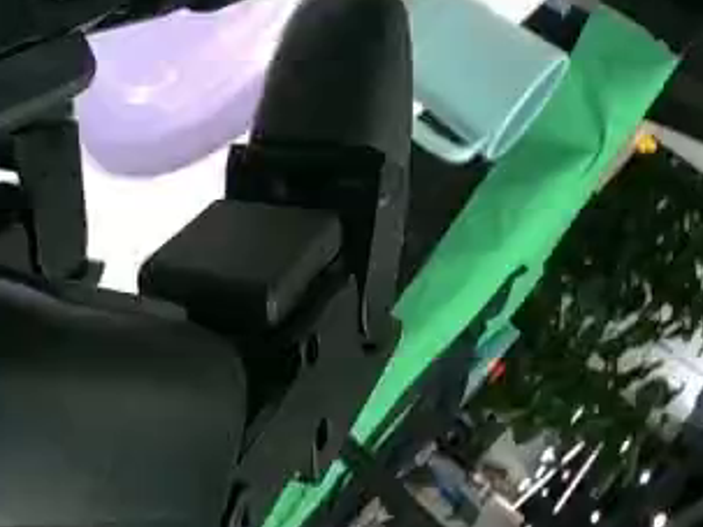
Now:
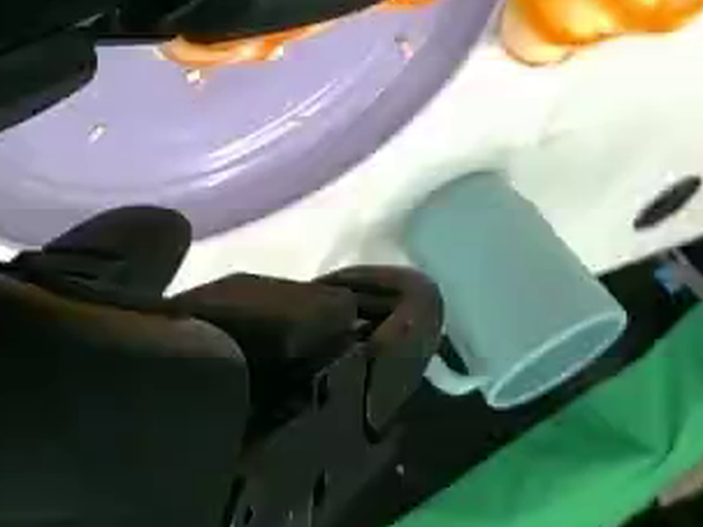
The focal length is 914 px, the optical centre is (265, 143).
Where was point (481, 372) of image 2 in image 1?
[477, 138]
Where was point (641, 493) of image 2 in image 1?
[588, 186]
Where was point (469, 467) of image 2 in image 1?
[454, 216]
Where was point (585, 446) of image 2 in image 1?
[537, 165]
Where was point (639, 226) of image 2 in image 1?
out of view
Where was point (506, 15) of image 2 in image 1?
out of view
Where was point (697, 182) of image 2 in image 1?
out of view
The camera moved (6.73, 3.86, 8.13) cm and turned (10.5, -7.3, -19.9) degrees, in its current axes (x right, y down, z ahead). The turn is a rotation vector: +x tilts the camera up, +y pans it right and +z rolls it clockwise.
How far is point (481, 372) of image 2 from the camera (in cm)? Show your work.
In image 1: (477, 138)
Lens distortion: small
Corrected for the turn = (477, 138) rotated by (-10.5, 7.3, 19.9) degrees = (567, 406)
Parallax in x = 567 - 481 = 86 px
Pixels from centre = 567 - 265 = 302 px
Depth = (focal length · move right - pixels from centre · move ahead) / parallax = (914 · 6.73 - 302 · 8.13) / 86 = (6151.22 - 2455.26) / 86 = 3695.96 / 86 = 43.0 cm
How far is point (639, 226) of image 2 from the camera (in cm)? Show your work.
In image 1: out of view, so can't triangulate
Depth by eye ≈ 65.7 cm
